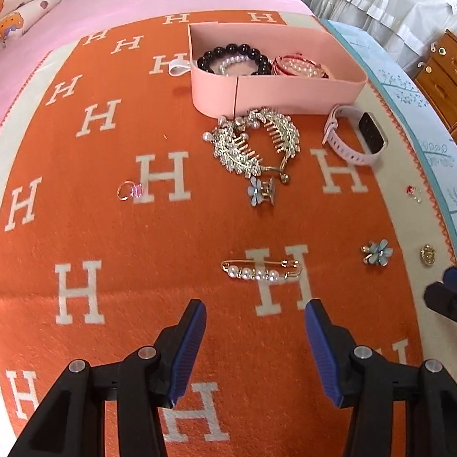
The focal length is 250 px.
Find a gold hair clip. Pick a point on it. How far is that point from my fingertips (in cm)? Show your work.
Where the fingertips would meet: at (256, 302), depth ≈ 13.1 cm
Gold hair clip: at (230, 266), depth ≈ 16.4 cm
Ahead = object depth - fingertip depth = 16.4 - 13.1 = 3.3 cm
Right of the fingertips ≈ -1.7 cm
Down from the fingertips ≈ -1.5 cm
Straight-line distance = √(ahead² + right² + down²) = √(3.3² + (-1.7)² + (-1.5)²) = 4.0 cm
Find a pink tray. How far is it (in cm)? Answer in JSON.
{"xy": [218, 96], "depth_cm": 18.5}
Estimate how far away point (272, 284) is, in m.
0.165
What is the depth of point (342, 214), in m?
0.191
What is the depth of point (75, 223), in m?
0.159
